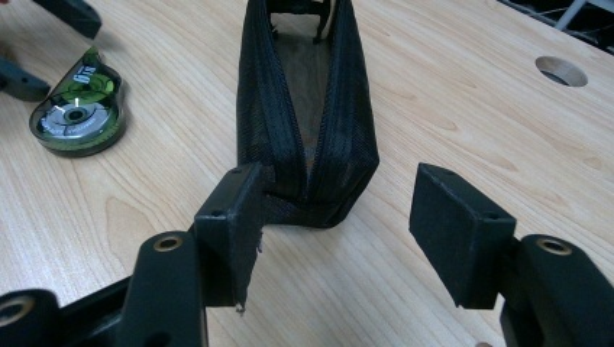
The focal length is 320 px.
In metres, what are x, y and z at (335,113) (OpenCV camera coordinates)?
(0.013, -0.026, 0.140)

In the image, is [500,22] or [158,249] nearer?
[158,249]

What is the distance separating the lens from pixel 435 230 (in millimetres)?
88

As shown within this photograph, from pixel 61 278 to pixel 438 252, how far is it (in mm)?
170

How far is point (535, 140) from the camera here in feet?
0.809

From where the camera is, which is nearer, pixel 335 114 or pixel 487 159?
pixel 335 114

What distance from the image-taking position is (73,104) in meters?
0.196

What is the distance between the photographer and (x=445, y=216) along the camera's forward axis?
3.26 inches

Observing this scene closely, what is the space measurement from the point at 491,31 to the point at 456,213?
359mm

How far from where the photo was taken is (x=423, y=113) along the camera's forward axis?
25.1 cm

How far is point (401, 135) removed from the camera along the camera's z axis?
0.233m

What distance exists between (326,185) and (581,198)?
0.198 meters

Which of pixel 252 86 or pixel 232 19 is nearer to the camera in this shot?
pixel 252 86

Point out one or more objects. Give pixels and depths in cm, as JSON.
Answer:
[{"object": "unzipped black fabric pencil case", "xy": [304, 109], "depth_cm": 23.4}]

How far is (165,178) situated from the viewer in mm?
190

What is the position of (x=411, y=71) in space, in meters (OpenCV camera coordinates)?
(0.095, -0.092, 0.283)

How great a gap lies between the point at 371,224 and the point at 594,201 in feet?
0.538

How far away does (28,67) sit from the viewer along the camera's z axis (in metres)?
0.232
